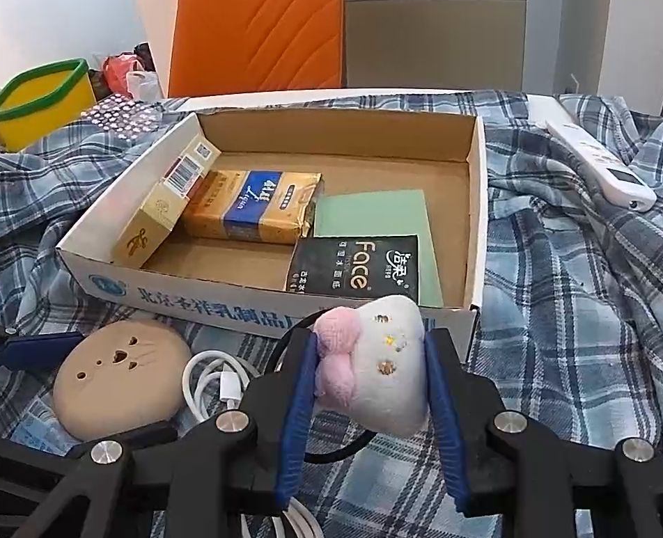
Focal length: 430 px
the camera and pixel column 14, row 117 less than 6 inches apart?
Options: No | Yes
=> No
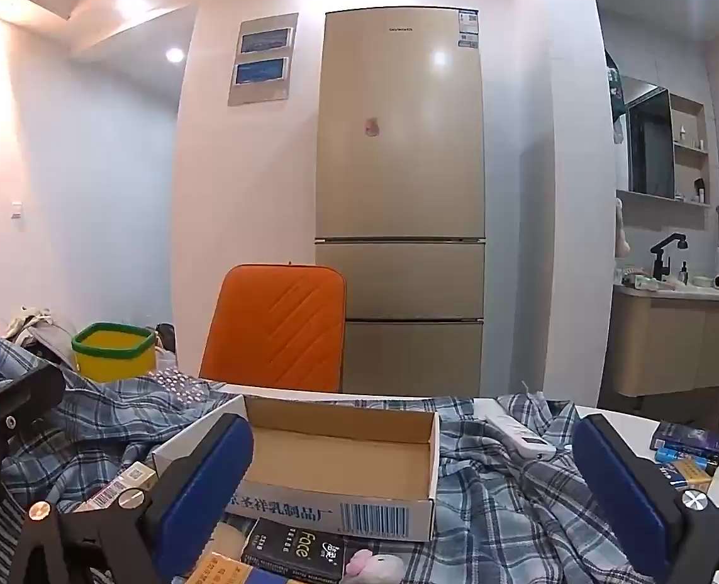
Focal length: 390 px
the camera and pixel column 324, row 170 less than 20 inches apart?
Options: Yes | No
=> No
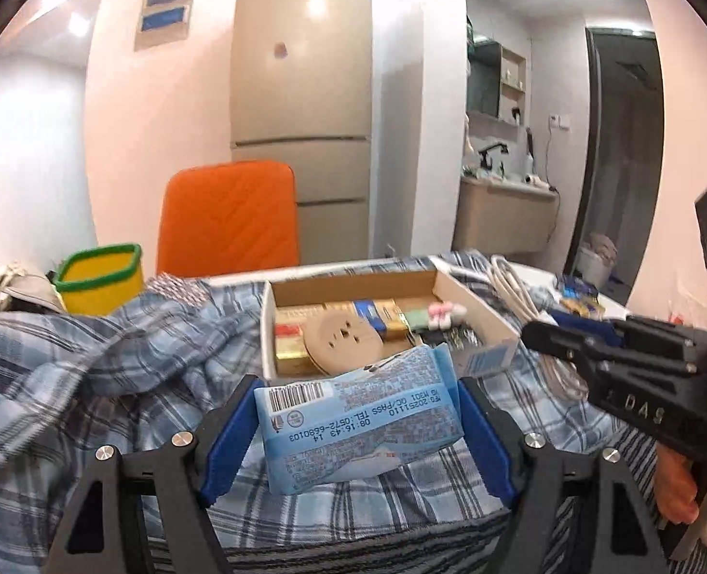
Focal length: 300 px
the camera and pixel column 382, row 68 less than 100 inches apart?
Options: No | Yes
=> Yes
